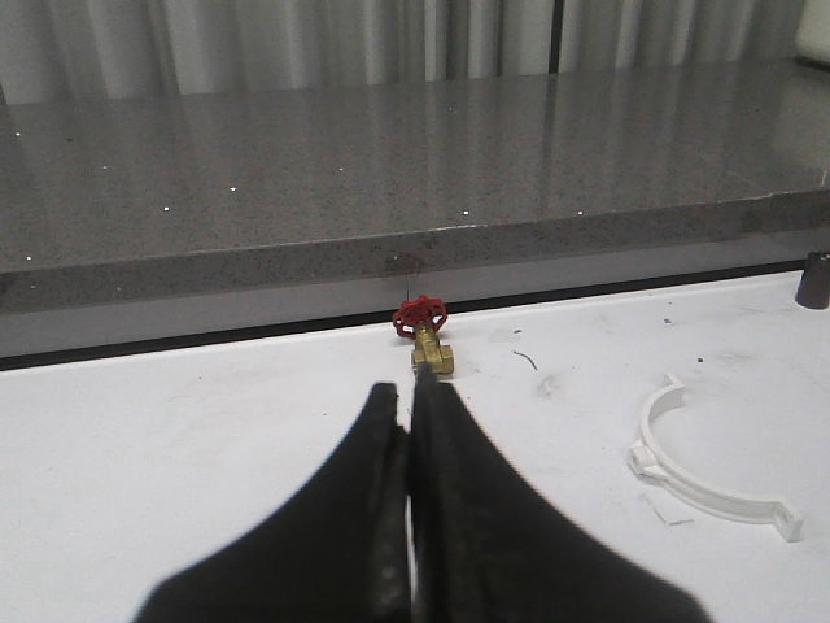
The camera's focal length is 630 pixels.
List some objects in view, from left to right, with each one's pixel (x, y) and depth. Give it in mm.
- brass valve with red handle: [419, 319]; 583 mm
- white curved plastic part: [646, 458]; 444 mm

